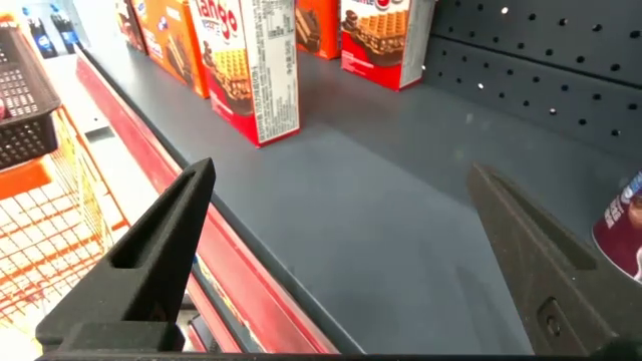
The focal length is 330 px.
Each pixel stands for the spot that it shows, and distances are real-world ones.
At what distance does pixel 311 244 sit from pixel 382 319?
6.2cm

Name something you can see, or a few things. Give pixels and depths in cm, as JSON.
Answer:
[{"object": "bare grey shelf board", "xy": [381, 210], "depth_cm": 23.1}, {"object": "blue packet", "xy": [621, 226], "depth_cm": 19.5}, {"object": "wafer boxes", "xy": [251, 65], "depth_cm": 25.7}]

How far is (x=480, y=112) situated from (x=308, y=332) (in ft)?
0.981

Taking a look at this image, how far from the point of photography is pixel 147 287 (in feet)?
0.240

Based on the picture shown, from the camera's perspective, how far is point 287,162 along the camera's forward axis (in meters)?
0.277

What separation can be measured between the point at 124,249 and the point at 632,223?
25.2 centimetres

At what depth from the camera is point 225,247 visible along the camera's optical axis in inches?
8.19

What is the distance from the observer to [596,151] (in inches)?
11.81

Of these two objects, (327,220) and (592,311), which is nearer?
(592,311)

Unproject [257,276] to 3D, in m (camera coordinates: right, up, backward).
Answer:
(-0.036, -0.056, -0.192)

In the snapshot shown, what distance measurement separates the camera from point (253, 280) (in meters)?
0.192

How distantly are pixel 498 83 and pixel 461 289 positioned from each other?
0.252 metres

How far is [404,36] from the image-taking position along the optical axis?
1.175 ft

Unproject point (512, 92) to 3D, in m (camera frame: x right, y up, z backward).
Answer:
(0.201, 0.091, -0.339)

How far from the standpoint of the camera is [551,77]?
0.310 metres

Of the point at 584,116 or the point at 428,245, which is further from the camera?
the point at 584,116

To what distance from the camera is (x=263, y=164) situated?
277 mm

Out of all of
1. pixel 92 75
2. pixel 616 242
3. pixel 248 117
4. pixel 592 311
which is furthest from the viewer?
pixel 92 75
